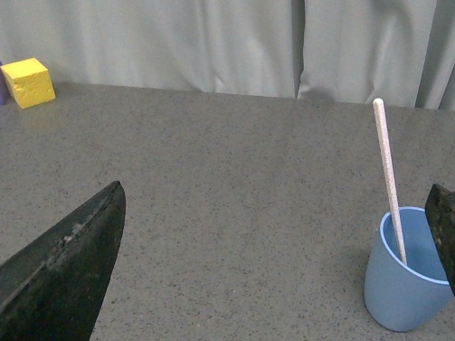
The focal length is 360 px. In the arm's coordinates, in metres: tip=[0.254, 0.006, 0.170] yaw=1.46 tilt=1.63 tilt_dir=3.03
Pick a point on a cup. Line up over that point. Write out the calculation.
Cup: pixel (403, 282)
Spot straight below the gripper: below the image
Error right in the image ≈ 0.125 m
Error up in the image ≈ 0.117 m
Image right, in the arm's axes = (cos(yaw), sin(yaw)) = (cos(1.46), sin(1.46)) = (0.111, 0.994)
Image up, in the arm's axes = (-sin(yaw), cos(yaw)) = (-0.994, 0.111)
Move = error right · image right + error up · image up = 0.125 · (0.111, 0.994) + 0.117 · (-0.994, 0.111) = (-0.102, 0.137) m
New position = tip + move = (0.254, 0.006) + (-0.102, 0.137) = (0.152, 0.143) m
Length of the move = √((-0.102)² + 0.137²) = 0.171 m
Lined up before moving (within 0.02 m)? 0.171 ≥ 0.02, so no
